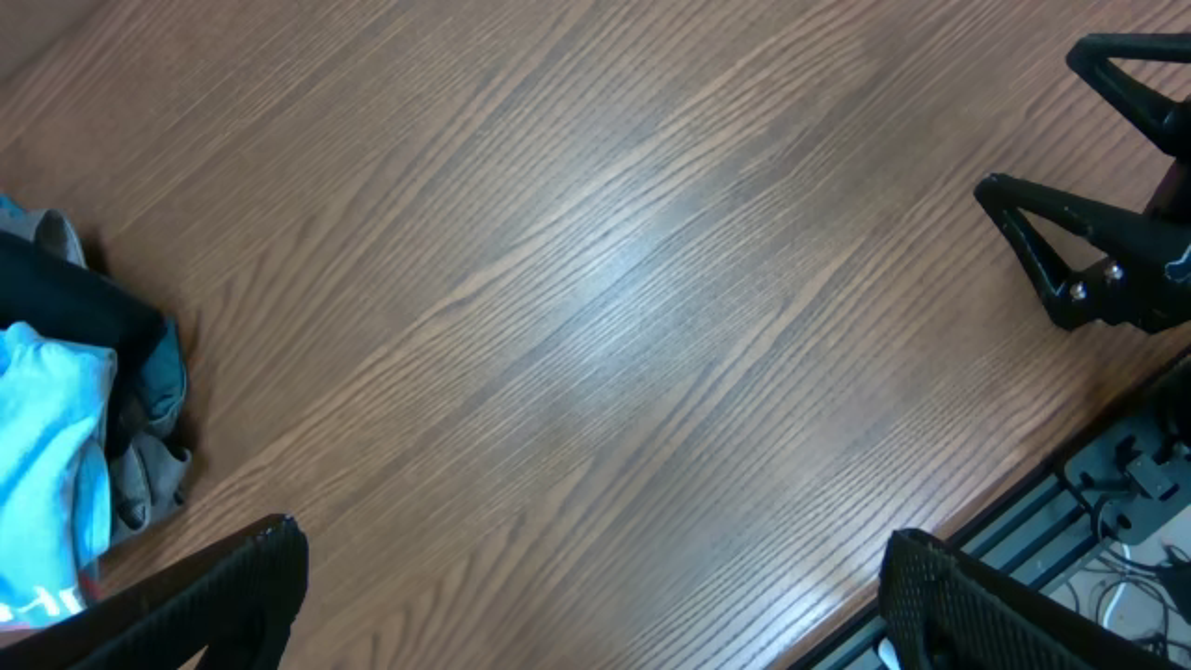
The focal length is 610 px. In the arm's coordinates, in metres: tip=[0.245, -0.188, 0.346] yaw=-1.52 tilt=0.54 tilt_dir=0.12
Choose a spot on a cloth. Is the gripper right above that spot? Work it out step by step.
Cloth: pixel (56, 373)
Going straight down, the gripper lands at: (613, 422)
Offset right in the image ≈ -0.307 m
Offset up in the image ≈ 0.029 m
Image right, in the arm's axes = (cos(yaw), sin(yaw)) = (cos(-1.52), sin(-1.52)) = (0.051, -0.999)
Image up, in the arm's axes = (-sin(yaw), cos(yaw)) = (0.999, 0.051)
Move = offset right · image right + offset up · image up = -0.307 · (0.051, -0.999) + 0.029 · (0.999, 0.051) = (0.013, 0.308) m
New position = tip + move = (0.245, -0.188) + (0.013, 0.308) = (0.258, 0.120) m
Distance to move = √(0.013² + 0.308²) = 0.308 m
Lined up (within 0.02 m)? 0.308 ≥ 0.02, so no
